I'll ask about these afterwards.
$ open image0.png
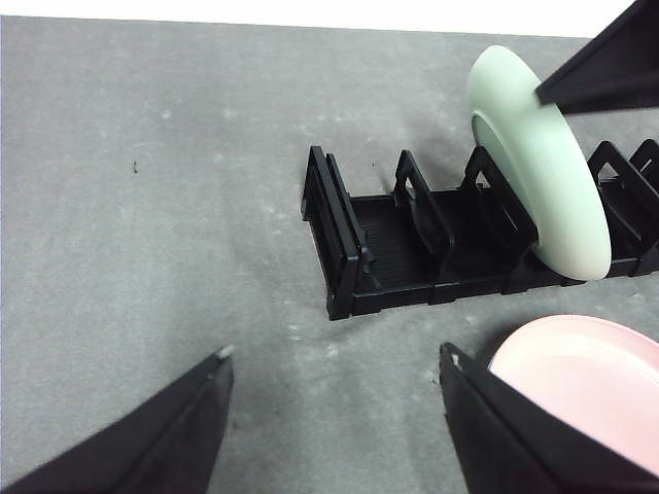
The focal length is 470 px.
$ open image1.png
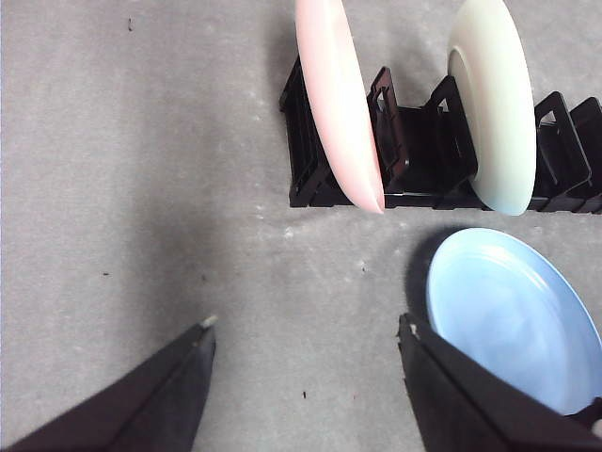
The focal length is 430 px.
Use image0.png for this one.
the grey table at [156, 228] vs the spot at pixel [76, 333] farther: The grey table at [156, 228]
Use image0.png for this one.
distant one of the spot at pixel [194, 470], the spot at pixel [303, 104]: The spot at pixel [303, 104]
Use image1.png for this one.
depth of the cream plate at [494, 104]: 316 millimeters
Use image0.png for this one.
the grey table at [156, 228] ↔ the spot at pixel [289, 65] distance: 301 millimeters
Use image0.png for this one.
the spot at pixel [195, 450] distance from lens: 97 millimeters
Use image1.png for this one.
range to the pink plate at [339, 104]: 288 millimeters
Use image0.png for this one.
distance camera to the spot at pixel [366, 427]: 319 millimeters
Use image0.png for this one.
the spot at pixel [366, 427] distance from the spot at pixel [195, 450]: 241 millimeters
